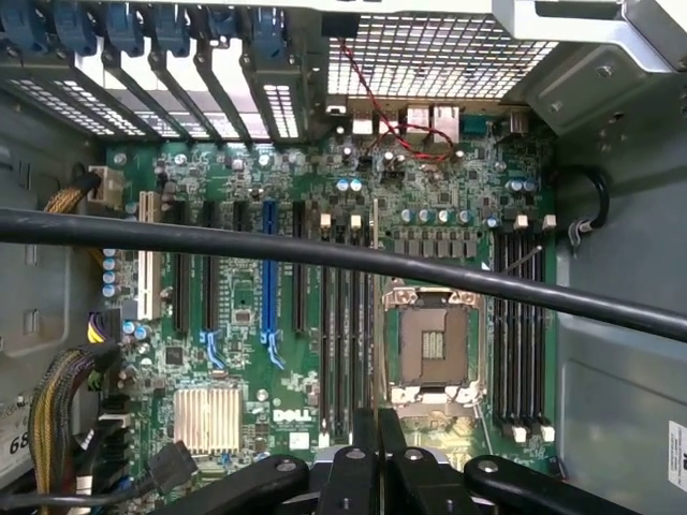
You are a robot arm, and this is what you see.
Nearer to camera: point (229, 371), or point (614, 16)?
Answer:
point (614, 16)
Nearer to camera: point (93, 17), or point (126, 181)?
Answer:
point (93, 17)
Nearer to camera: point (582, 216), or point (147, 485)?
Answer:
point (147, 485)
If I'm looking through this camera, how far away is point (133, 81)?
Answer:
roughly 8.1 inches
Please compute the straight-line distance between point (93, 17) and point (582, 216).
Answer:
roughly 11.6 inches
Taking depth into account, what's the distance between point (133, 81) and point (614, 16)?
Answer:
roughly 8.6 inches
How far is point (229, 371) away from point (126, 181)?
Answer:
roughly 6.0 inches
